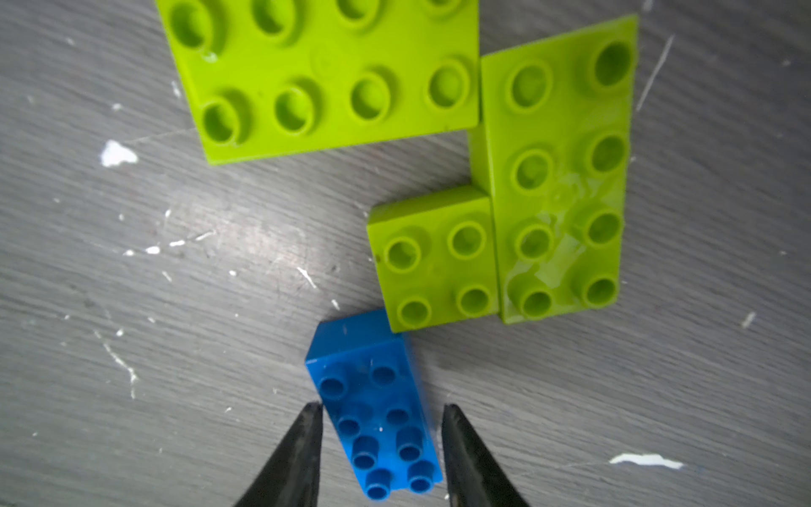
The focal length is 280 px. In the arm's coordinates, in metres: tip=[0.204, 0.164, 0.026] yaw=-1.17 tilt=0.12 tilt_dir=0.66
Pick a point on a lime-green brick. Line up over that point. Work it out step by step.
Lime-green brick: at (302, 74)
Spot straight below the gripper: (410, 419)
Gap right in the image ≈ -0.024 m
Gap up in the image ≈ 0.093 m
Image right, in the arm's axes = (cos(yaw), sin(yaw)) = (cos(-1.17), sin(-1.17)) = (0.390, -0.921)
Image up, in the arm's axes = (-sin(yaw), cos(yaw)) = (0.921, 0.390)
Move = gap right × image right + gap up × image up = -0.024 × (0.390, -0.921) + 0.093 × (0.921, 0.390) = (0.076, 0.058) m
New position = tip + move = (0.204, 0.164) + (0.076, 0.058) = (0.280, 0.222) m
Length of the move = √(0.076² + 0.058²) = 0.096 m
Lined up already (within 0.02 m)? 0.096 ≥ 0.02, so no
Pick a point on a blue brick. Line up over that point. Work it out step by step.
Blue brick: at (361, 366)
Spot straight below the gripper: (410, 419)
Gap right in the image ≈ -0.015 m
Gap up in the image ≈ 0.021 m
Image right, in the arm's axes = (cos(yaw), sin(yaw)) = (cos(-1.17), sin(-1.17)) = (0.390, -0.921)
Image up, in the arm's axes = (-sin(yaw), cos(yaw)) = (0.921, 0.390)
Move = gap right × image right + gap up × image up = -0.015 × (0.390, -0.921) + 0.021 × (0.921, 0.390) = (0.013, 0.022) m
New position = tip + move = (0.204, 0.164) + (0.013, 0.022) = (0.217, 0.186) m
Length of the move = √(0.013² + 0.022²) = 0.026 m
Lined up already (within 0.02 m)? 0.026 ≥ 0.02, so no
